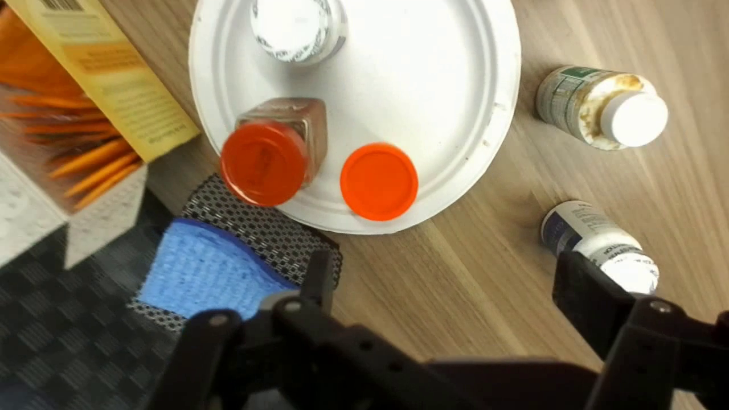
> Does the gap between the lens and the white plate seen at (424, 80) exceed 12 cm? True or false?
True
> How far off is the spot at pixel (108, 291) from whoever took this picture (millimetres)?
466 mm, roughly.
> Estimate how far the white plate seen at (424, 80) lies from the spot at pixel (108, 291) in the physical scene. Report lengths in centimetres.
Around 41.4 cm.
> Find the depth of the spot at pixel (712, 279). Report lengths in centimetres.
It's roughly 34.7 cm from the lens.
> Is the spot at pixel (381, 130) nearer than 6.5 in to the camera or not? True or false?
False
